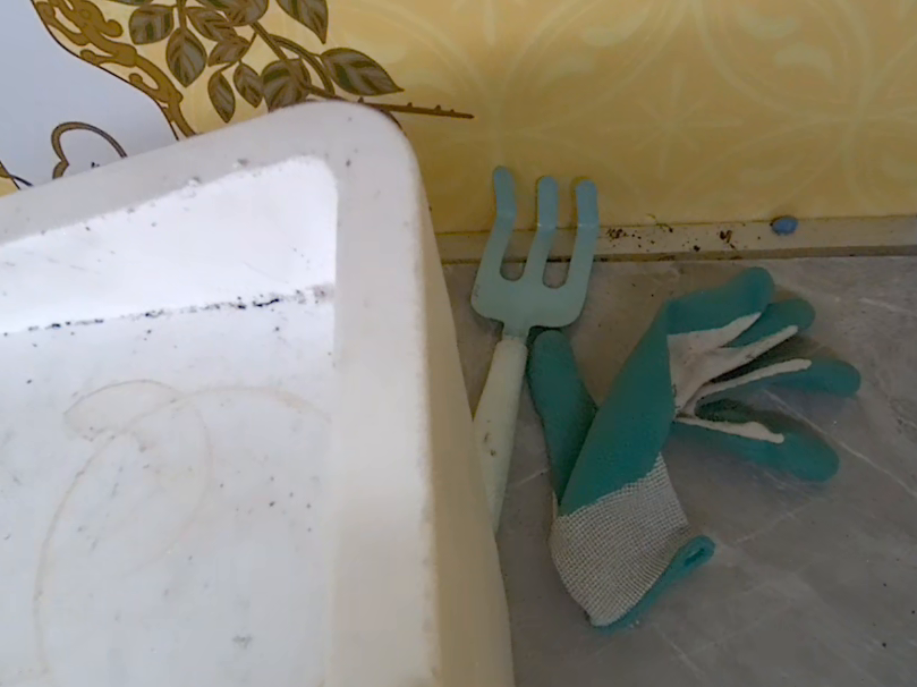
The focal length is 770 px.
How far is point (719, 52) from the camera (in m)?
0.37
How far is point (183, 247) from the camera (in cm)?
16.4
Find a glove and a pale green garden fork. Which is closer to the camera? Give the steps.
Glove: at (712, 350), depth ≈ 37.0 cm
Pale green garden fork: at (523, 303), depth ≈ 43.6 cm
Compare the depths: 37.0 < 43.6
Closer to the camera: glove
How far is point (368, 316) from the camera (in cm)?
12.9
